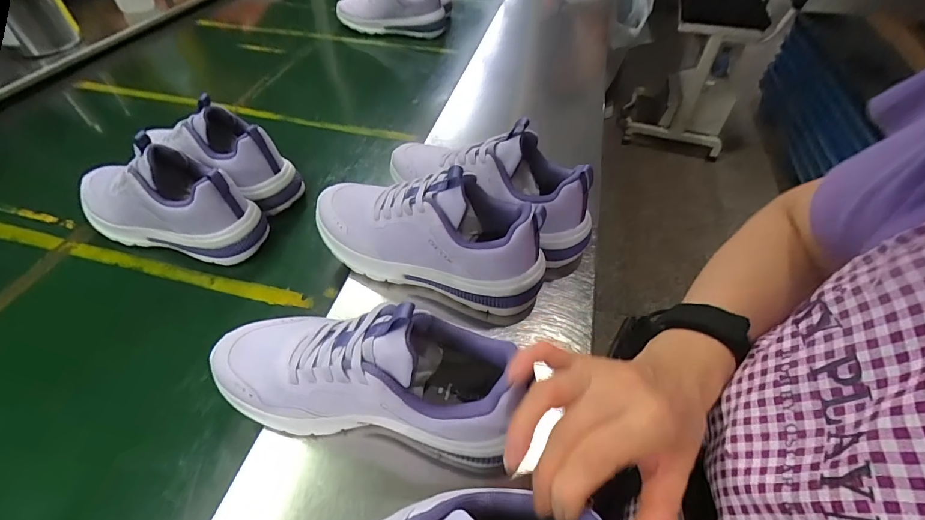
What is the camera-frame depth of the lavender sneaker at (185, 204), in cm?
50.0
